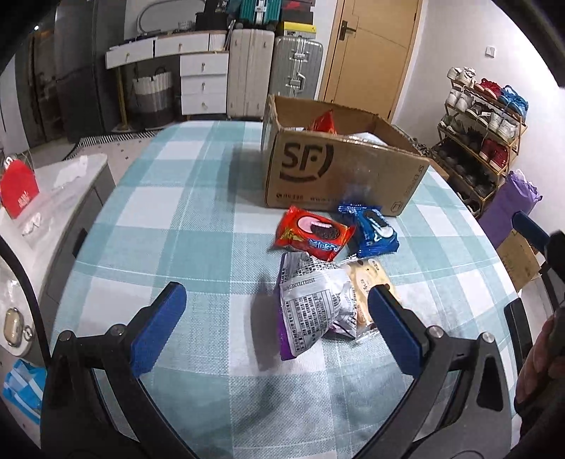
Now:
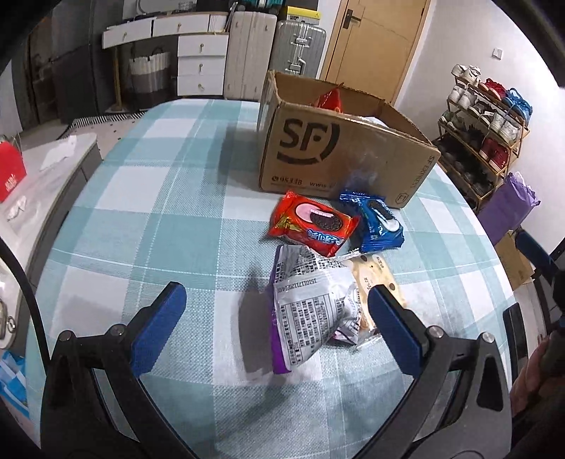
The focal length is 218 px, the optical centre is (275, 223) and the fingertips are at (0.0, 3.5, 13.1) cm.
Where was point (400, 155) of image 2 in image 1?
[391, 167]
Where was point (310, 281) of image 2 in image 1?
[309, 280]
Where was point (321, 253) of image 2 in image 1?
[321, 259]
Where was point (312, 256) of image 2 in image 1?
[310, 260]
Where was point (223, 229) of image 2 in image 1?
[235, 242]
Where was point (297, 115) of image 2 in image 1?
[295, 139]
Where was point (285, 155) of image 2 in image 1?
[286, 175]
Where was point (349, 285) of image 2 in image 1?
[344, 283]
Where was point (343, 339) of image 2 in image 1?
[342, 333]
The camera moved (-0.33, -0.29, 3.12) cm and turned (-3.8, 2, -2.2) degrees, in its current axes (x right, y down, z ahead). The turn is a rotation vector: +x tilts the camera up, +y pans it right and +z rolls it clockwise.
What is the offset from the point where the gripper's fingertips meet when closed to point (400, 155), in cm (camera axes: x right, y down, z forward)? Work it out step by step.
Same point in image 1: (391, 167)
Lens distortion: too large to triangulate
Estimated depth ≈ 22.1 cm
Right of the camera ≈ 14.9 cm
Down from the camera ≈ -8.1 cm
Offset = (right, down, depth) - fingertips = (14.9, -8.1, 22.1) - (0.0, 3.5, 13.1) = (14.9, -11.6, 9.0) cm
Between the fingers? no
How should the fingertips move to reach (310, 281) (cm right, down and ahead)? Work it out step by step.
Same point in image 1: (309, 280)
Lens distortion: small
Without the rotation = (309, 280) rotated by (3.8, -2, 2.2) degrees = (299, 266)
Shift in y = 266 - 281 = -15 px
Pixels from centre = 266 - 223 = 43 px
Depth = (focal length · move down - pixels from centre · move ahead) / shift = (218 · (-0.29) - 43 · 3.12) / (-15) = (-63.22 - 134.16) / (-15) = -197.38 / (-15) = 13.2 cm
Right of the camera ≈ 2.2 cm
Down from the camera ≈ 3.6 cm
Offset = (right, down, depth) - fingertips = (2.2, 3.6, 13.2) - (0.0, 3.5, 13.1) = (2.2, 0.1, 0.1) cm
Between the fingers? maybe
